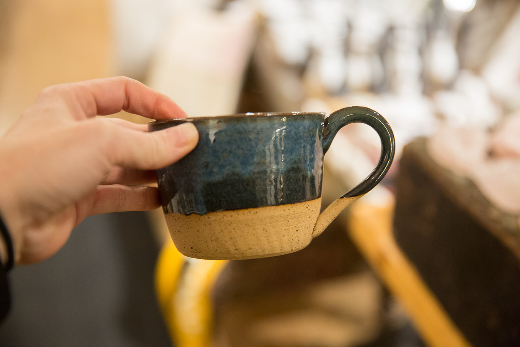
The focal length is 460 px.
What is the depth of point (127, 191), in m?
0.285
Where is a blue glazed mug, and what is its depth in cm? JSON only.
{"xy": [258, 181], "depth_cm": 22.3}
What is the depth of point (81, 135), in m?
0.217
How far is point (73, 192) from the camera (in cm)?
22.7
